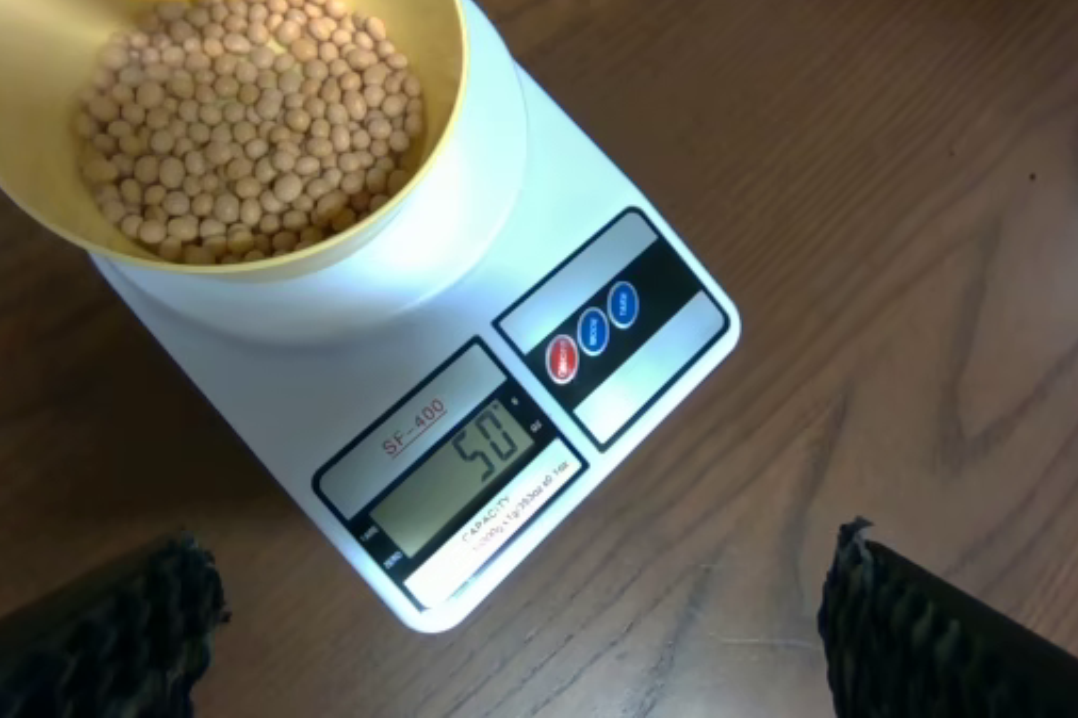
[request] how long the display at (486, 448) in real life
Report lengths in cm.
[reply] About 5 cm.
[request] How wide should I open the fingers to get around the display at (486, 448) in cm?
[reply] About 2 cm.
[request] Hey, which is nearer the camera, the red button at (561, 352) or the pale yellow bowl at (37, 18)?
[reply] The pale yellow bowl.
